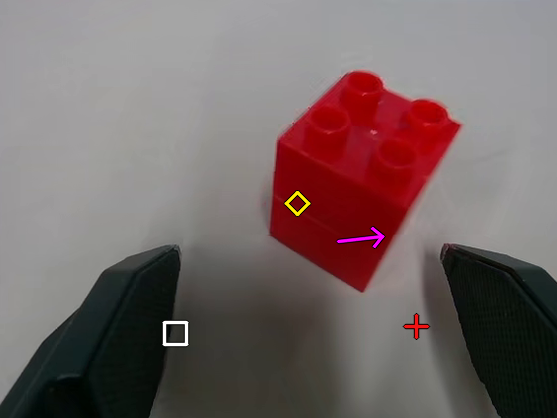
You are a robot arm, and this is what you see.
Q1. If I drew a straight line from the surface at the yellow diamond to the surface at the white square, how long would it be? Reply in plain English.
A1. Straight line: 4.2 centimetres.

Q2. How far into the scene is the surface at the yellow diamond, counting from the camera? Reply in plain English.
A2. That's 9.1 centimetres.

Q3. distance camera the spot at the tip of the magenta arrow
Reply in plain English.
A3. Looks like 8.2 centimetres.

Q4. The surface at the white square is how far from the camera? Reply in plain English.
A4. I'd say 9.1 centimetres.

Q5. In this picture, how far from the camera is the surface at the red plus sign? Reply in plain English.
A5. Roughly 9.7 centimetres.

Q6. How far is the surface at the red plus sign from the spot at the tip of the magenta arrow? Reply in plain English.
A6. My estimate is 3.1 centimetres.

